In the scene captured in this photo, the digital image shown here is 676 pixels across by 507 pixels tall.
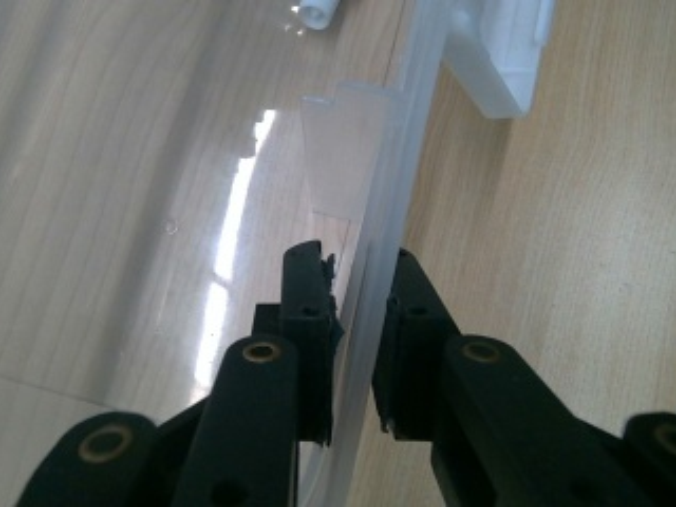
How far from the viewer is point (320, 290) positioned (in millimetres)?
88

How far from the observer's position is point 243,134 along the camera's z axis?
0.610 feet

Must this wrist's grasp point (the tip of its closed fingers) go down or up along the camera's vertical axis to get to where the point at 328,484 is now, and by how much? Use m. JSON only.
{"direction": "down", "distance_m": 0.034}

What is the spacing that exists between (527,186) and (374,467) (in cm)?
12.3

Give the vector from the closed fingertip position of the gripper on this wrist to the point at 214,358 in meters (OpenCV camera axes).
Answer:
(-0.047, 0.033, 0.058)

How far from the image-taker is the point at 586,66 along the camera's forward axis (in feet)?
0.65

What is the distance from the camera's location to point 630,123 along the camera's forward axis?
0.19 metres

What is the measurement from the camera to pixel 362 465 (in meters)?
0.17

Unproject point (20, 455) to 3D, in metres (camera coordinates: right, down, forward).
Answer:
(-0.120, 0.076, 0.161)

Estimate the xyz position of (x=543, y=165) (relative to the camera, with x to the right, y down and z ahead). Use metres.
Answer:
(0.081, -0.035, 0.190)

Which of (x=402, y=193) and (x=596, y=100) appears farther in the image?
(x=596, y=100)

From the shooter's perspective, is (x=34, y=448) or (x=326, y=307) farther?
(x=34, y=448)

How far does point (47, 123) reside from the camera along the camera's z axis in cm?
18.2

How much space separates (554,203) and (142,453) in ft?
0.58

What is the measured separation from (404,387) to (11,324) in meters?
0.17

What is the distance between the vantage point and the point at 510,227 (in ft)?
0.61

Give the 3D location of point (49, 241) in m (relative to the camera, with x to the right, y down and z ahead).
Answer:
(-0.116, -0.005, 0.175)

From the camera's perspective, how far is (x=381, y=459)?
17.0 cm

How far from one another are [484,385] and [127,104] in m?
0.18

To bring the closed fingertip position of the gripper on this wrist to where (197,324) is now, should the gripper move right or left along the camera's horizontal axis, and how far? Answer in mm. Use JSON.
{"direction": "left", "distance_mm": 54}

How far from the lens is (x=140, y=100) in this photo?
0.609 ft

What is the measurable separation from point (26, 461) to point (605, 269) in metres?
0.23

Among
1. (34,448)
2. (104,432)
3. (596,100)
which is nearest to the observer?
(104,432)

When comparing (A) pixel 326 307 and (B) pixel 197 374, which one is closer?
(A) pixel 326 307

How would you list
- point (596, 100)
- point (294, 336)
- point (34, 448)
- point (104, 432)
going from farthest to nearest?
point (596, 100)
point (34, 448)
point (294, 336)
point (104, 432)

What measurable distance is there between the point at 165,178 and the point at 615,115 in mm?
184

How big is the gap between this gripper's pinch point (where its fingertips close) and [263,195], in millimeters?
81
